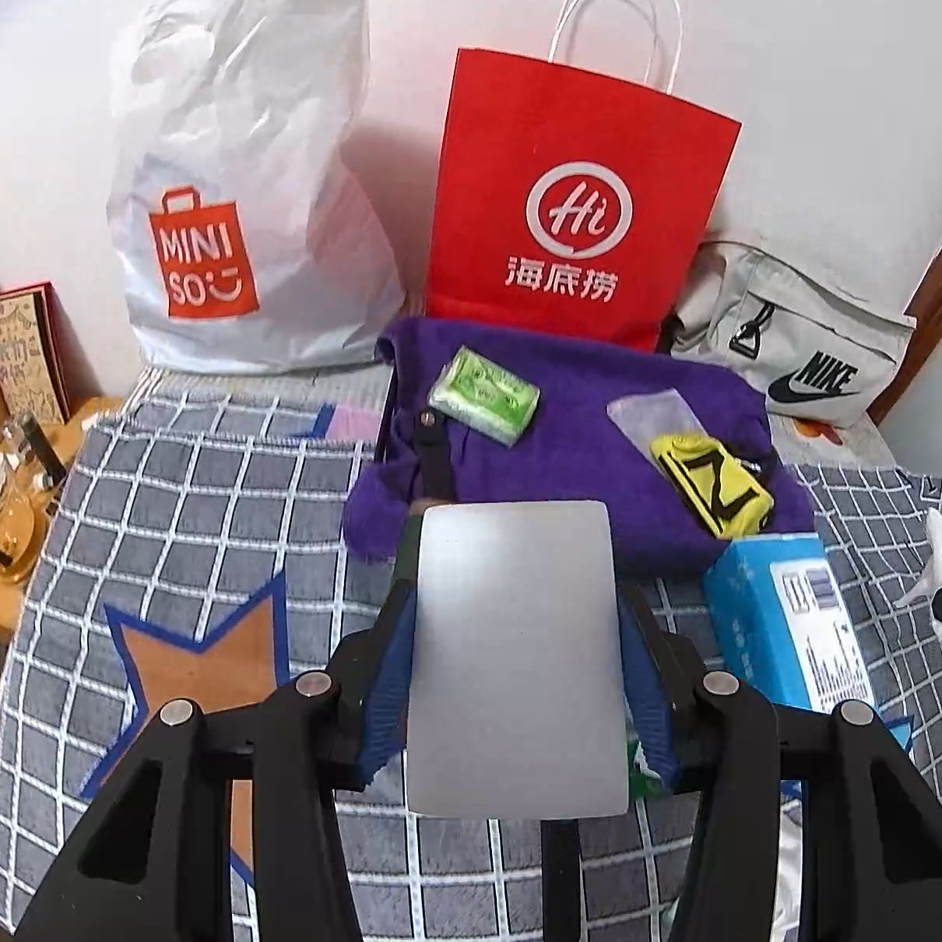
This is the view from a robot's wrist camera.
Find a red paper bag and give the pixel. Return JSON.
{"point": [571, 219]}
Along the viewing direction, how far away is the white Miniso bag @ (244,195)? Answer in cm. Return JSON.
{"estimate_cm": 22.4}
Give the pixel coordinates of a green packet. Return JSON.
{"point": [485, 394]}
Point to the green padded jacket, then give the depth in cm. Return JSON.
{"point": null, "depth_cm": null}
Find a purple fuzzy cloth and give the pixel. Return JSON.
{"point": [571, 444]}
